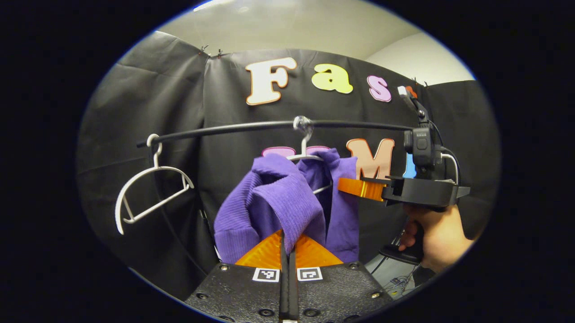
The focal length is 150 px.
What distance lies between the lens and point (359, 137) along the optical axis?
0.631 meters

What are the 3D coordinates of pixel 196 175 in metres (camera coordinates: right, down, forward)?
(-0.436, 0.066, 0.586)

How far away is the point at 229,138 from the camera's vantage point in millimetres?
610

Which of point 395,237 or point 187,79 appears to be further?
point 395,237

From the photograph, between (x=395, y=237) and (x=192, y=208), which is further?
(x=395, y=237)

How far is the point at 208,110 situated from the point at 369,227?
1131mm

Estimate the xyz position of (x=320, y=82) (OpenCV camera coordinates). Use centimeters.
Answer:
(16.9, -47.4, 61.9)

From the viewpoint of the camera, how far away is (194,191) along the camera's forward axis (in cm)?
56.3

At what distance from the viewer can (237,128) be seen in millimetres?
262

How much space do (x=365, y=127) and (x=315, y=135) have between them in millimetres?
323

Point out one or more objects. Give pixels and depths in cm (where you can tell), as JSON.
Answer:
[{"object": "black rail", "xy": [270, 126], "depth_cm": 27.3}, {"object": "purple ribbed knit garment", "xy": [287, 208]}, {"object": "white wire hanger", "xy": [310, 157]}]

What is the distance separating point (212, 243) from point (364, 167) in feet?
2.964

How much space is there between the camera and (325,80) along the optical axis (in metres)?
0.620

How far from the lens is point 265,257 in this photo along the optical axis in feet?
0.272

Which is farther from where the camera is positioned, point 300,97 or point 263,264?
point 300,97

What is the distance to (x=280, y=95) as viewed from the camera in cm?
61.4

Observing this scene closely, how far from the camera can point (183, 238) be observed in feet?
1.338

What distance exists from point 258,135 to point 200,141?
0.932 feet
